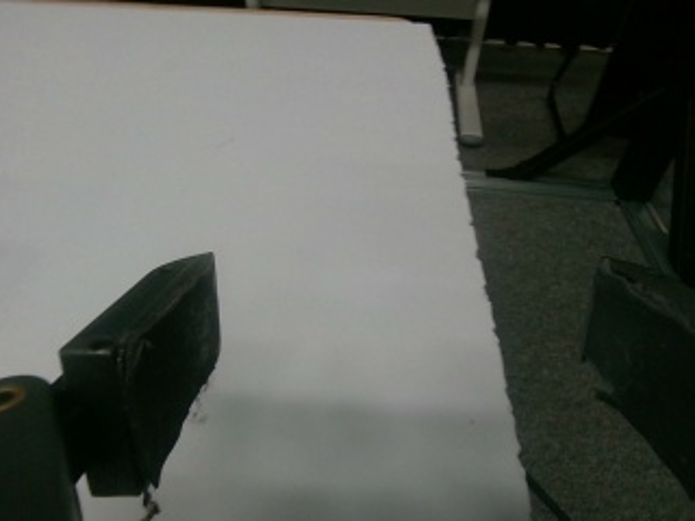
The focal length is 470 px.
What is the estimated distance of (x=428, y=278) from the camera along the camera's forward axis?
17.0 centimetres

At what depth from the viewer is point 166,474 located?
0.388 ft

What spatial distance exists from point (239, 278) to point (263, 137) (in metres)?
0.10

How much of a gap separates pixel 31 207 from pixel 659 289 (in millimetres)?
217

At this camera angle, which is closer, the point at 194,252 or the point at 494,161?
the point at 194,252

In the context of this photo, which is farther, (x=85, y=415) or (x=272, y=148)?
(x=272, y=148)

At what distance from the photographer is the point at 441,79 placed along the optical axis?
298 mm

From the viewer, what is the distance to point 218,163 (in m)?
0.22

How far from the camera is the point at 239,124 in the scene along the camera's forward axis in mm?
246

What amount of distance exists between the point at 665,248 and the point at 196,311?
1.43 meters

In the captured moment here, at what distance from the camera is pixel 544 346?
983mm

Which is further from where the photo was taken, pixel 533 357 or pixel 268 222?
pixel 533 357

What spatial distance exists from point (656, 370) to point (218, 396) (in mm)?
107

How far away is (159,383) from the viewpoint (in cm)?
7.0

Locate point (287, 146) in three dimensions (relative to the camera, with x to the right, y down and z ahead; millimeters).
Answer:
(-29, -56, 232)

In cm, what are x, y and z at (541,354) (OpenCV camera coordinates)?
(40.2, 19.5, 96.7)

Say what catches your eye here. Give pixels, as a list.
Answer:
- grey carpeted floor (591, 285)

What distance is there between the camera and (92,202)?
0.20m
